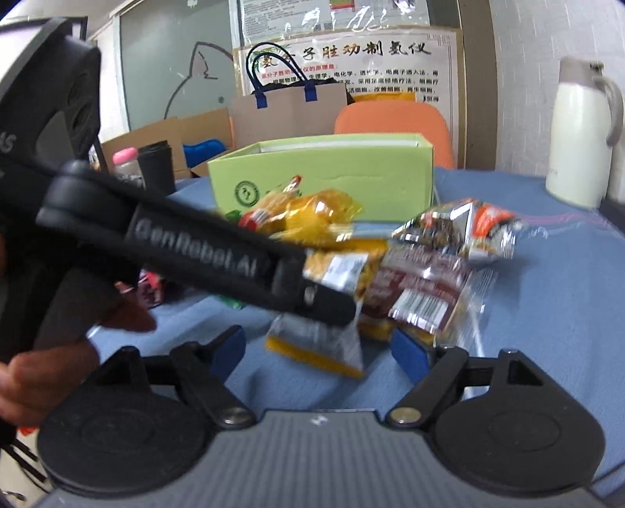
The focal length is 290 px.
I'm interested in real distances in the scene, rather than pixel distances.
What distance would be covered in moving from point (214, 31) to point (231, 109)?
0.578m

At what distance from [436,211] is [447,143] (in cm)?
66.6

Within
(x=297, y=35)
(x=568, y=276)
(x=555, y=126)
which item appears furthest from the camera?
(x=297, y=35)

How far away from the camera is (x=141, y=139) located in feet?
2.216

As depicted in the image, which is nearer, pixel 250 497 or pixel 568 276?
pixel 250 497

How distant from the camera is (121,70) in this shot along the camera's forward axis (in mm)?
1169

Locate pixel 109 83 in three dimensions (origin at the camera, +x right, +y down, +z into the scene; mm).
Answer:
(-1365, -1132, 1228)

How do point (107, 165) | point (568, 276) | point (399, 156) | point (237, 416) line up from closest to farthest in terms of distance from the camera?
point (237, 416) → point (568, 276) → point (399, 156) → point (107, 165)

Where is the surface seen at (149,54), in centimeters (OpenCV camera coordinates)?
(-97.3, -115.8, 110.6)

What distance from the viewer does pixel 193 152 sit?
96.5 cm

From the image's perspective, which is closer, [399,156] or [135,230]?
[135,230]

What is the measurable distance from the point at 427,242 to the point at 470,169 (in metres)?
1.090

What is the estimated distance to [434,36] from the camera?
828 millimetres

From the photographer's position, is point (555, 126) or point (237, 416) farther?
point (555, 126)

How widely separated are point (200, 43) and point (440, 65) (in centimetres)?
112.7

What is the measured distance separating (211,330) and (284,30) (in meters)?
1.276

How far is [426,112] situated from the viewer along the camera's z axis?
76.1cm

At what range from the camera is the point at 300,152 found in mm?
320

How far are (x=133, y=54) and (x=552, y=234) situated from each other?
2015mm

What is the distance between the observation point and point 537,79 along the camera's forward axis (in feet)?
1.775

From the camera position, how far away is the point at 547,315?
0.558ft

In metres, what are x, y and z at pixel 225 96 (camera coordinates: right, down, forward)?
(-0.468, -0.794, 1.196)

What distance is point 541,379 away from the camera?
6.3 cm
